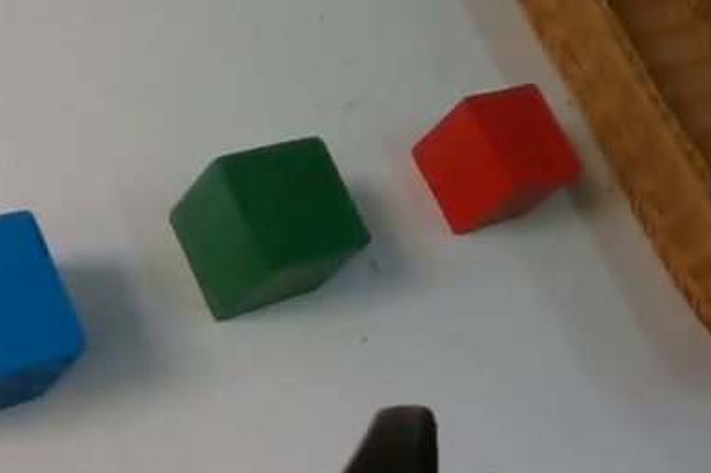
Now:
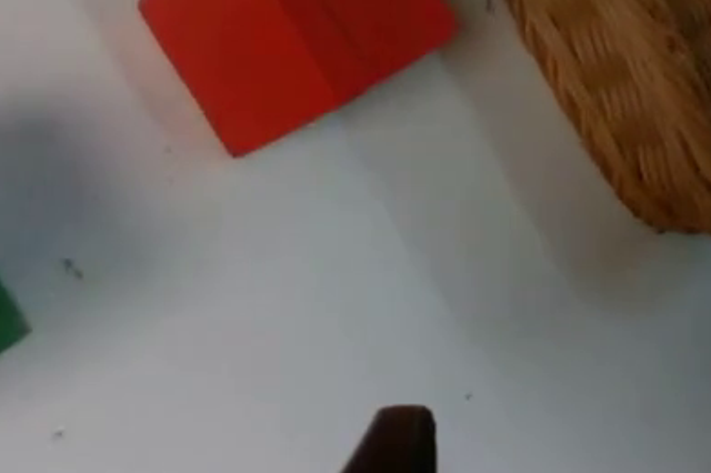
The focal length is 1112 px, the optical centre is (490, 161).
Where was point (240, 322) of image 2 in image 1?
[453, 320]
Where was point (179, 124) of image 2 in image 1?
[427, 214]
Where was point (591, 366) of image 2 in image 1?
[672, 411]
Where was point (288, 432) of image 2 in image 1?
[475, 383]
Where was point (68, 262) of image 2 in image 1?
[372, 262]
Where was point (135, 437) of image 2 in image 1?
[394, 358]
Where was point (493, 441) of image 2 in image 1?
[600, 431]
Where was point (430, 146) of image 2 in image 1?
[569, 258]
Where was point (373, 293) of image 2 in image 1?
[529, 327]
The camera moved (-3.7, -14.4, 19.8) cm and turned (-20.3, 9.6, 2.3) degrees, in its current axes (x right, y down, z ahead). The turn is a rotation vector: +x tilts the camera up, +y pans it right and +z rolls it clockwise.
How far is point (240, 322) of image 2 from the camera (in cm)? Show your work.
In image 1: (453, 320)
Lens distortion: small
Without the rotation = (453, 320) rotated by (20.3, -9.6, -2.3) degrees = (259, -75)
Disparity in y = -75 - 322 = -397 px
Pixels from centre = -75 - 161 = -236 px
Depth = (focal length * move down - pixels from centre * move ahead) / disparity = (1112 * (-14.4) - (-236) * 19.8) / (-397) = (-16012.8 - (-4672.8)) / (-397) = -11340 / (-397) = 28.6 cm
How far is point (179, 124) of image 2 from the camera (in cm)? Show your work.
In image 1: (427, 214)
Lens distortion: small
Without the rotation = (427, 214) rotated by (20.3, -9.6, -2.3) degrees = (221, -189)
Disparity in y = -189 - 124 = -313 px
Pixels from centre = -189 - 161 = -350 px
Depth = (focal length * move down - pixels from centre * move ahead) / disparity = (1112 * (-14.4) - (-350) * 19.8) / (-313) = (-16012.8 - (-6930)) / (-313) = -9082.8 / (-313) = 29.0 cm
